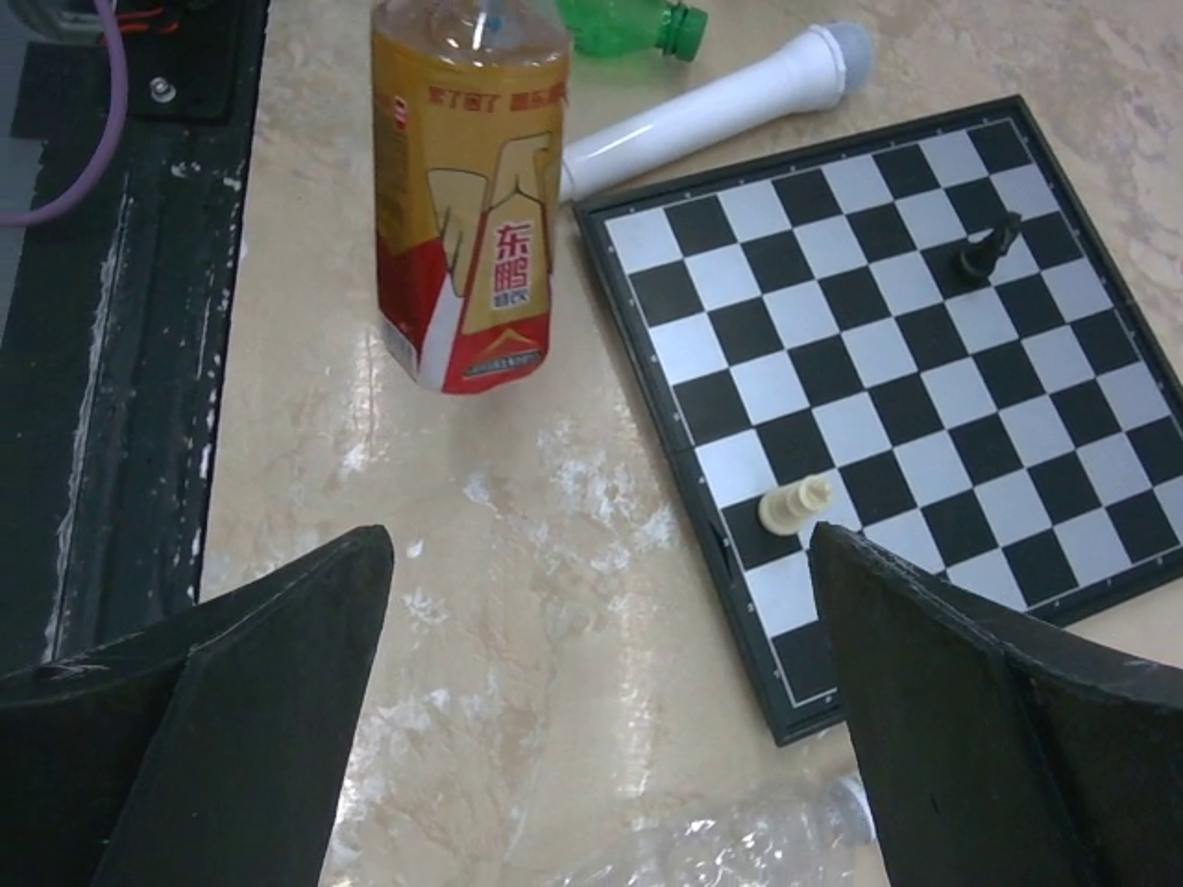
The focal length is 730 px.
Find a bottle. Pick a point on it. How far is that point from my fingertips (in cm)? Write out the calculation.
Where the fingertips would meet: pixel (599, 542), depth ≈ 14.9 cm
Bottle: pixel (470, 72), depth ≈ 21.9 cm
Forward = object depth - fingertip depth = 21.9 - 14.9 = 7.0 cm
Right of the fingertips ≈ -4.0 cm
Down from the fingertips ≈ -13.4 cm
Distance = sqrt(forward^2 + right^2 + down^2) = sqrt(7.0^2 + (-4.0)^2 + (-13.4)^2) = 15.6 cm
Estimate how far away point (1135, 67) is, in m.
0.521
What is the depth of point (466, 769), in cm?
36.1
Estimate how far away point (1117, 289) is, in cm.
44.7
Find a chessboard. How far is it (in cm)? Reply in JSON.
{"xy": [987, 424], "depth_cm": 41.4}
